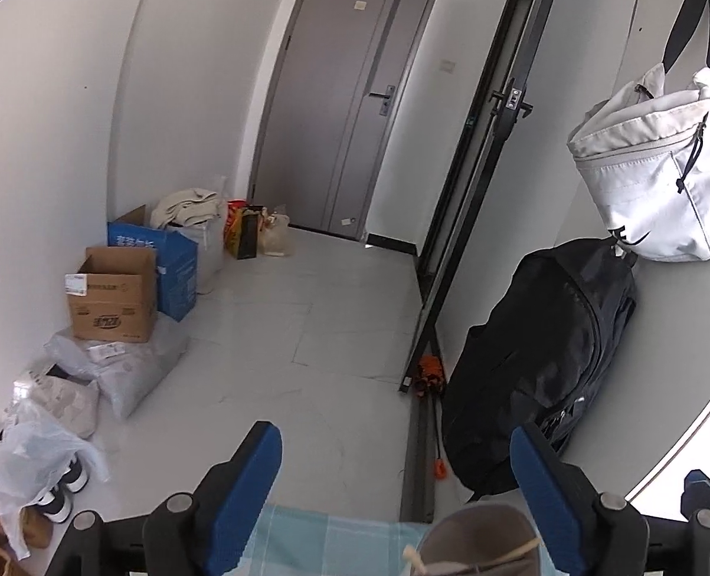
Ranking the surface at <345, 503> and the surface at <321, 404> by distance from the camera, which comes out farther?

surface at <321, 404>

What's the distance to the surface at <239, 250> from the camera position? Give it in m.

1.84

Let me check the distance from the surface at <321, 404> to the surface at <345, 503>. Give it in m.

0.35

